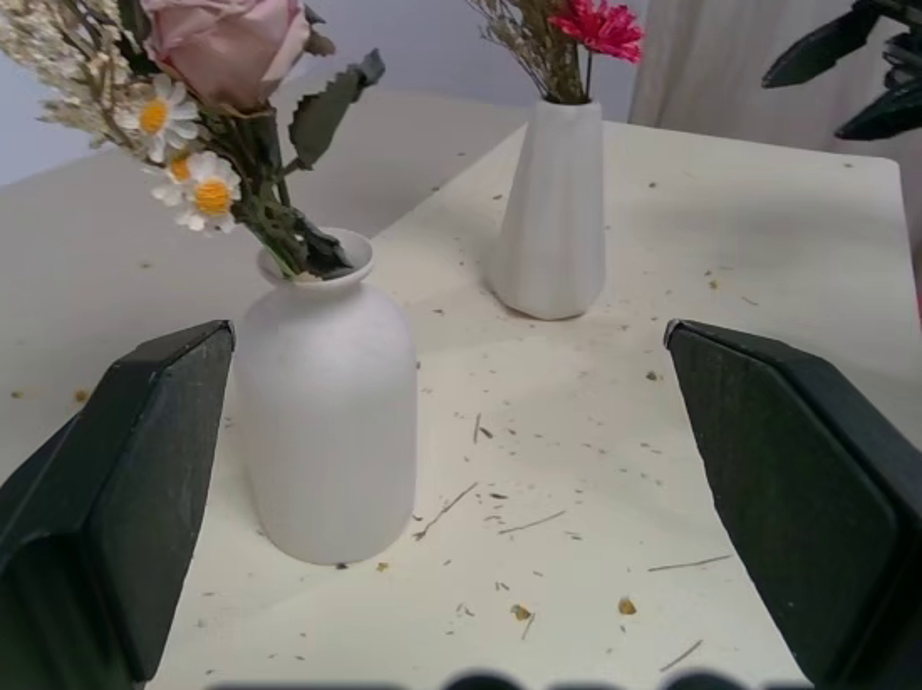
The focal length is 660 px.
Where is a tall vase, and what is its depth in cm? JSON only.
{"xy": [327, 392], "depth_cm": 23.8}
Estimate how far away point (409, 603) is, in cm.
27.4
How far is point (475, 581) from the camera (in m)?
0.282
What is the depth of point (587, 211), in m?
0.410
